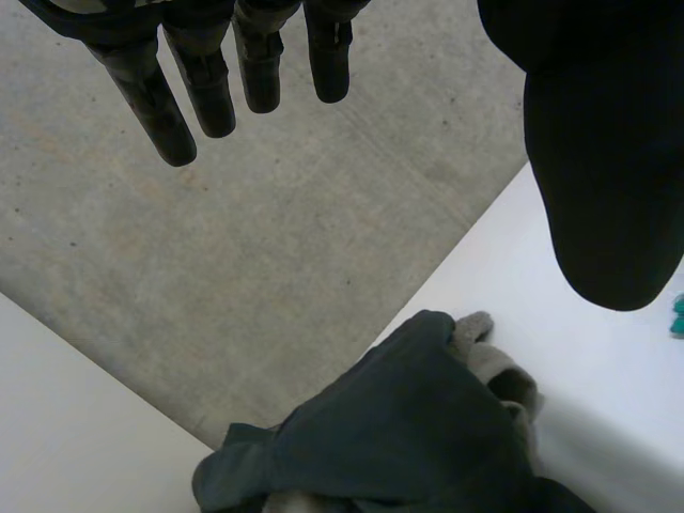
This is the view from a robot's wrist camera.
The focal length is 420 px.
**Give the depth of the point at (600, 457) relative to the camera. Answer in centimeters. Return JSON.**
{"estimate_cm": 24.8}

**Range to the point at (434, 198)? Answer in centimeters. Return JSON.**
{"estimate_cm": 70.9}

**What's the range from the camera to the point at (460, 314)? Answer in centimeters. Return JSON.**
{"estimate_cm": 52.1}

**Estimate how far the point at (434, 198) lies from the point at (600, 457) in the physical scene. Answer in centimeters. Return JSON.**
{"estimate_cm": 51.2}

